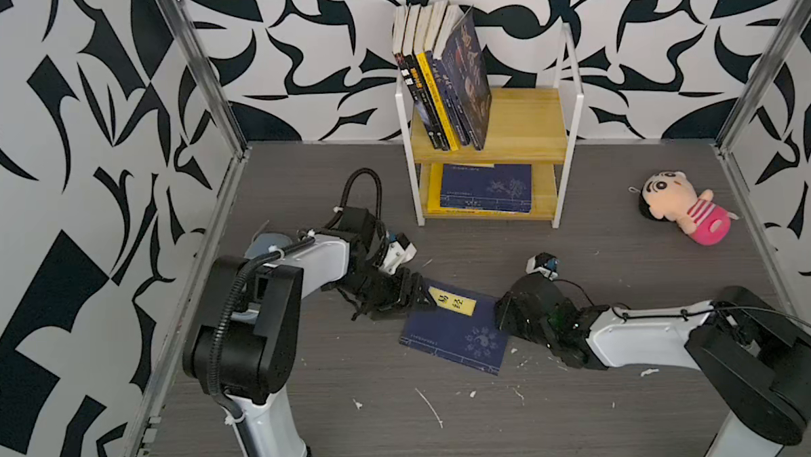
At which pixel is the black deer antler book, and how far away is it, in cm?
(429, 105), 86.0 cm
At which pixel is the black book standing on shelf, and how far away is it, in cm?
(403, 60), 79.8 cm
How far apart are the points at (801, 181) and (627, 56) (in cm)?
42.5
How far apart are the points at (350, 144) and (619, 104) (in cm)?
64.7
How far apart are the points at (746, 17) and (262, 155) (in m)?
1.12
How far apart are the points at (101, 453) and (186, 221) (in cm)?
42.6
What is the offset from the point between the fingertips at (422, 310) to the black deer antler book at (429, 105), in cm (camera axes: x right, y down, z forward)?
1.7, -35.8, -7.0
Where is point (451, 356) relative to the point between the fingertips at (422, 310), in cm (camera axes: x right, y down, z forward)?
5.3, 7.4, -2.8
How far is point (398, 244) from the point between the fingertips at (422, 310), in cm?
12.9
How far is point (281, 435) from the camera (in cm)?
60.3
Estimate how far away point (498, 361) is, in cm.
89.2
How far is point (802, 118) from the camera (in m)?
1.02
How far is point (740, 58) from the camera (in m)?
1.12
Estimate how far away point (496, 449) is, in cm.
81.2
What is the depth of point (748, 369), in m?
0.48
